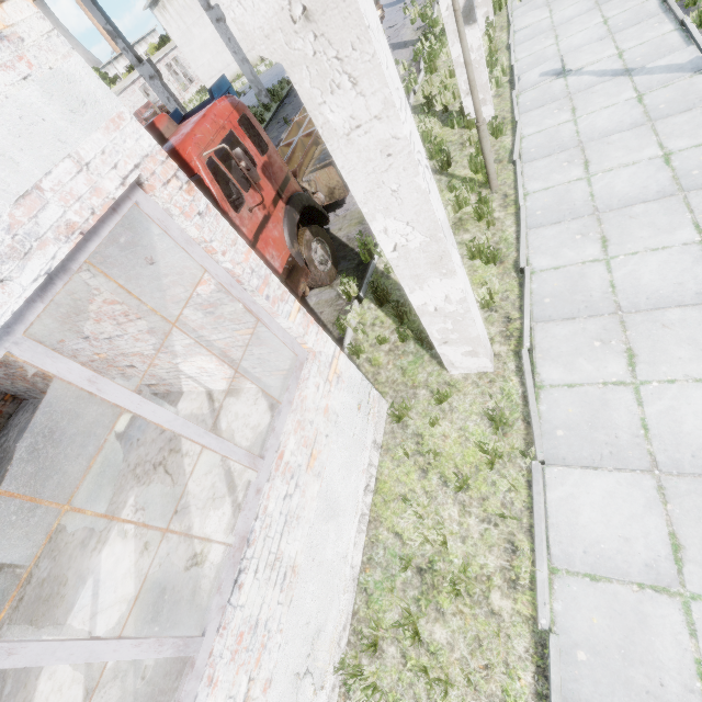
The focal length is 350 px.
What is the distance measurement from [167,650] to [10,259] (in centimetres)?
256

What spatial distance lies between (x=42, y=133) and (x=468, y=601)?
196 inches

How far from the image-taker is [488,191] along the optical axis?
7.03m

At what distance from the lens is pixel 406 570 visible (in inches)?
156

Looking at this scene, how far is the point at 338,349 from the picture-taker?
4.27 metres

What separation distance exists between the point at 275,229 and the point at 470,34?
590cm

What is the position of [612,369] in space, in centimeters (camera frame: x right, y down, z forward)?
(308, 21, 413)

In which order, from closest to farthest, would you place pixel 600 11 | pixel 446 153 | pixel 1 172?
1. pixel 1 172
2. pixel 446 153
3. pixel 600 11

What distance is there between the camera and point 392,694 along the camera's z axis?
11.3ft

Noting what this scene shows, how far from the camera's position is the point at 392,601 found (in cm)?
383

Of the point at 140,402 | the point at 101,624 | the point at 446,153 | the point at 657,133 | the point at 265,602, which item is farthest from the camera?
the point at 446,153

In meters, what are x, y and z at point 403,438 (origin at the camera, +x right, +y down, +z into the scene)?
(0.73, 1.22, 4.92)

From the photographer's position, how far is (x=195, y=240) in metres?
2.79

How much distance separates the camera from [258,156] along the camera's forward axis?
19.4ft

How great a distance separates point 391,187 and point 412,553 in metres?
3.88

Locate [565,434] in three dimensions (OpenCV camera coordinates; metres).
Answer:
(2.44, 0.95, 3.99)

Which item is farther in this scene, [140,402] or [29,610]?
[29,610]

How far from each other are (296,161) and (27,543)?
9.61m

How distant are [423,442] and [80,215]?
4228mm

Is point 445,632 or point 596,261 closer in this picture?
point 445,632

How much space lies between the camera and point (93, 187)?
209 cm

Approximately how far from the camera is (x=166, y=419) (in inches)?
97.0

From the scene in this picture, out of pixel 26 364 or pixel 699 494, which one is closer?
pixel 699 494
